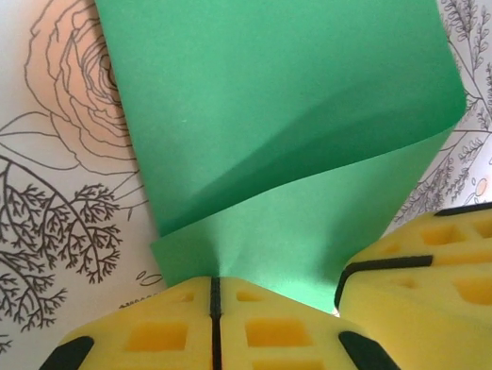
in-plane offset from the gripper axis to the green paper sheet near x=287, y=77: right 1.8 cm, then up 5.0 cm
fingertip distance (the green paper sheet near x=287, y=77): 5.8 cm
